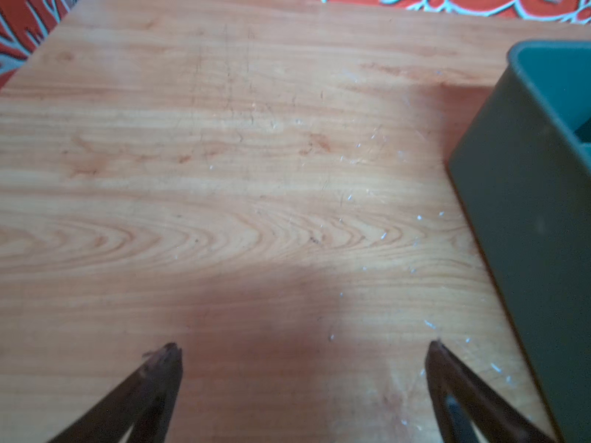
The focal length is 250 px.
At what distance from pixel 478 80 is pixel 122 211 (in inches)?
14.37

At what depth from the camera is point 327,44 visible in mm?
285

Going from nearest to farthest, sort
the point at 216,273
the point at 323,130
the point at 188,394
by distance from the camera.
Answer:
the point at 188,394 < the point at 216,273 < the point at 323,130

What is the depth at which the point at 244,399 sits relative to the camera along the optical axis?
5.23 inches

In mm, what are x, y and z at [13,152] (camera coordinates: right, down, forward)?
(-220, -51, 197)

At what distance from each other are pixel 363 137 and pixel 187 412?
0.716ft

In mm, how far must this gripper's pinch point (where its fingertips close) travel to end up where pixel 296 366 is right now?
52

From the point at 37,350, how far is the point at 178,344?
0.242ft

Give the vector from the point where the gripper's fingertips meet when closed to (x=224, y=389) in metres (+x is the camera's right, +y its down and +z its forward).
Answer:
(-0.038, 0.035, 0.039)

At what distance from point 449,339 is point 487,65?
302mm

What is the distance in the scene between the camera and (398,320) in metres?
0.153

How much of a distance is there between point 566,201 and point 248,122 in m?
0.216

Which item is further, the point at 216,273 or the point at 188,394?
the point at 216,273

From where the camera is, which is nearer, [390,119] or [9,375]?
[9,375]

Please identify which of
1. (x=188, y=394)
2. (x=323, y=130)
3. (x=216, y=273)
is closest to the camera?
(x=188, y=394)

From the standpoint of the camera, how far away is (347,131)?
223 millimetres

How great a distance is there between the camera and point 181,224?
17.6 centimetres

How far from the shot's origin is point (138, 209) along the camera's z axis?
17.9cm

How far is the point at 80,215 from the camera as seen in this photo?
175 millimetres

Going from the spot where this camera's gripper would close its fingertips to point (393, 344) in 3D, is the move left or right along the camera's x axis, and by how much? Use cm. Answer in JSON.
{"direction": "right", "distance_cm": 5.7}

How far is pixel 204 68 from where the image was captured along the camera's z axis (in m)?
0.254

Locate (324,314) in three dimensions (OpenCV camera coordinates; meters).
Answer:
(0.018, 0.053, 0.153)

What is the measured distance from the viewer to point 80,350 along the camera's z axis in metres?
0.140

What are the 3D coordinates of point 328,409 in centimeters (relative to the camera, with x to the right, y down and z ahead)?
(1.7, 9.1, 13.2)

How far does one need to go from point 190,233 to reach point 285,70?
7.47 inches

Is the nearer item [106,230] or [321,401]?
[321,401]

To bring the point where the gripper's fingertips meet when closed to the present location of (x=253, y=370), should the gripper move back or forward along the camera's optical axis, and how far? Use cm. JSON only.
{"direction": "forward", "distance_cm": 4.3}
